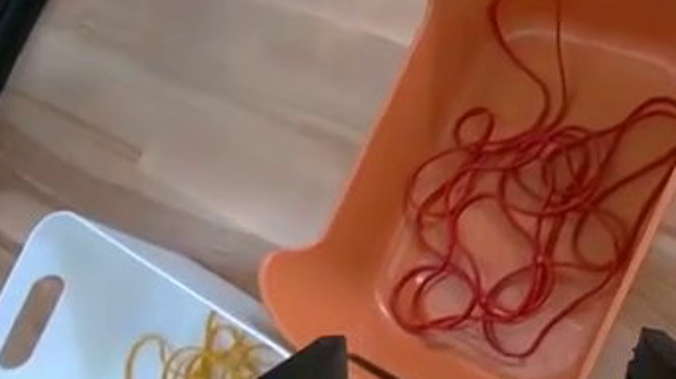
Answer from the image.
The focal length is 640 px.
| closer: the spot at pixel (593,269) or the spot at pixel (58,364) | the spot at pixel (593,269) |
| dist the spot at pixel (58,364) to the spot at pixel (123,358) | 3.5 cm |
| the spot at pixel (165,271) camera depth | 31.4 cm |
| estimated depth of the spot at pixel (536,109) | 31.9 cm |
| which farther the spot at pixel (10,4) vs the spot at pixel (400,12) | the spot at pixel (10,4) |
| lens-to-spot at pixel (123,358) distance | 40.5 cm |
